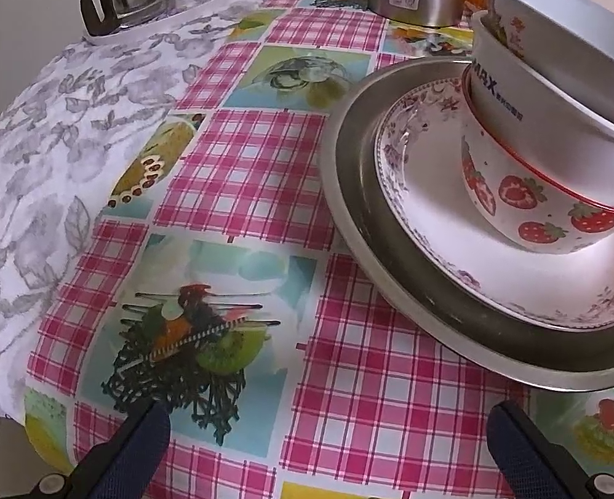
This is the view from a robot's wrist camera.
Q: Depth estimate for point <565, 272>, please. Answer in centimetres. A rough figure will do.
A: 17 cm
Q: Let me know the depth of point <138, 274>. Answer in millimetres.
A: 222 mm
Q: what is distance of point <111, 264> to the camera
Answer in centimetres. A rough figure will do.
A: 23 cm
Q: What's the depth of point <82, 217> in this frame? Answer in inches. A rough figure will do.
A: 10 in
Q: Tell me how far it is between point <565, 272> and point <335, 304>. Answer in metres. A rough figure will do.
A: 0.13 m
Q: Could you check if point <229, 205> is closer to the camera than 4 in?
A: no
